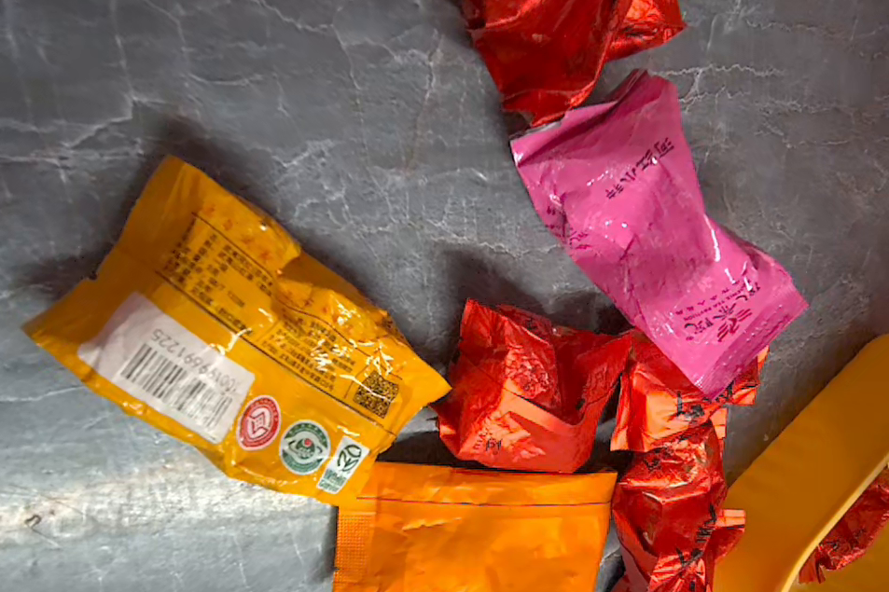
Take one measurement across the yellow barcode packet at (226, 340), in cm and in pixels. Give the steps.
Real size ≈ 9.2 cm
Endpoints: (113, 247), (374, 463)
Size in pixels = √((374 − 113)² + (463 − 247)²) = 339 px
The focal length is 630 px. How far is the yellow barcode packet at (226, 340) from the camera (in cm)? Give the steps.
Depth = focal length × real size / size in pixels = 630 × 9.2 / 339 = 17.1 cm
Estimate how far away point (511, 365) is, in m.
0.212
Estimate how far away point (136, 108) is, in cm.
16.1
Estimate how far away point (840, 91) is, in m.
0.322
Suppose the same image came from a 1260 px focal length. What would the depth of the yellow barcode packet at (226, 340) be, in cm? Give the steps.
Depth = focal length × real size / size in pixels = 1260 × 9.2 / 339 = 34.2 cm
